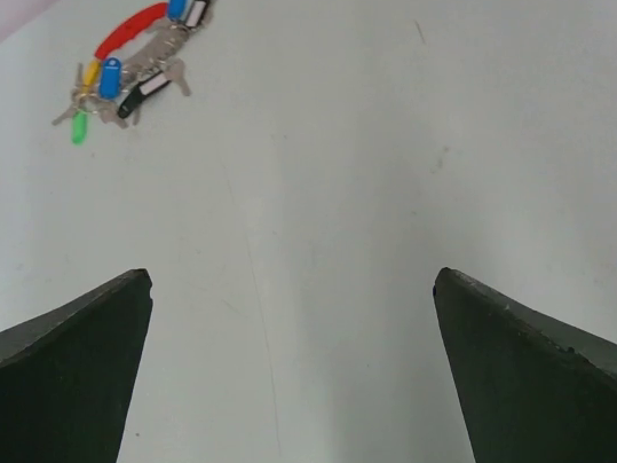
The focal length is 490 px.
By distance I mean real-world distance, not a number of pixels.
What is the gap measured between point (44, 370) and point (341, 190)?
12.56 inches

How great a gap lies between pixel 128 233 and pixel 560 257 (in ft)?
1.254

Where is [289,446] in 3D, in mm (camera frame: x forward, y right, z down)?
(364, -15, 158)

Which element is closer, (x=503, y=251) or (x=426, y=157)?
(x=503, y=251)

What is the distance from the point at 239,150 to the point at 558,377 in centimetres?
39.2

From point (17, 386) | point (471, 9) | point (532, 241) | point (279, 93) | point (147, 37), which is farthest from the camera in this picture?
point (147, 37)

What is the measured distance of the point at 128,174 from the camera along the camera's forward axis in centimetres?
50.9

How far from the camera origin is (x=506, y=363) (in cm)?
10.4

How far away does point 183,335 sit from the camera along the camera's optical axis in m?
0.428

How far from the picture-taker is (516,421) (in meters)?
0.099

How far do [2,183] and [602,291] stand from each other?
655 mm

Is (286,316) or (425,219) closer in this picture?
(425,219)

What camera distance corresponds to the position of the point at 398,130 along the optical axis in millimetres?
380

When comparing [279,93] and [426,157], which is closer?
[426,157]

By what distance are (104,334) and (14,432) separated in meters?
0.036

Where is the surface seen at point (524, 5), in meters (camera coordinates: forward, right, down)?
(0.357, 0.157, -0.165)

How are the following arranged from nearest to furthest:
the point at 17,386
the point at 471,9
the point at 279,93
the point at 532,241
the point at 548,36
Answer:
the point at 17,386, the point at 532,241, the point at 548,36, the point at 471,9, the point at 279,93

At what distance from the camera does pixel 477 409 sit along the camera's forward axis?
0.393 ft

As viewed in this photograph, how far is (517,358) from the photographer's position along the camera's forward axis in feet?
0.322

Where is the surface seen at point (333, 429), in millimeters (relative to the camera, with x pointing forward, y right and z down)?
(351, 18, 140)

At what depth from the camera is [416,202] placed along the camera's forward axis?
0.361m

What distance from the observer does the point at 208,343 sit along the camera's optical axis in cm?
41.5

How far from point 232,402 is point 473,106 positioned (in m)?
0.292
